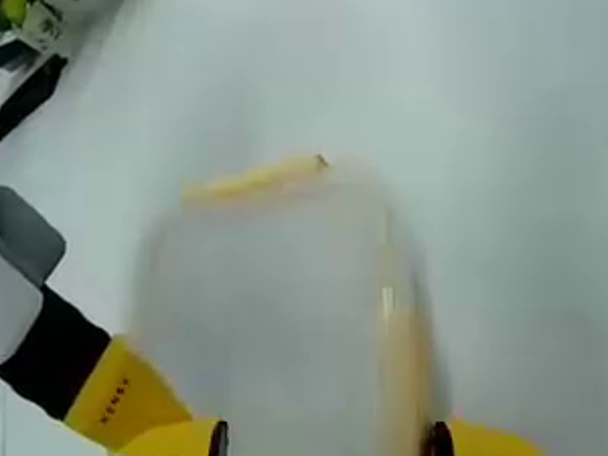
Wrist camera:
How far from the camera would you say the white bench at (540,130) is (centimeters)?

About 18.7 centimeters.

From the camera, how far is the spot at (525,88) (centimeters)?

About 19.8 centimeters.

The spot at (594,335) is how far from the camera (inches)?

About 5.6 inches.

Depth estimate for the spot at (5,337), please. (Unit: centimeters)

About 7.4 centimeters.

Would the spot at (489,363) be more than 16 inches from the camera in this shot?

No.

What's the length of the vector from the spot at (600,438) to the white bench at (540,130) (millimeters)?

About 148 millimeters.

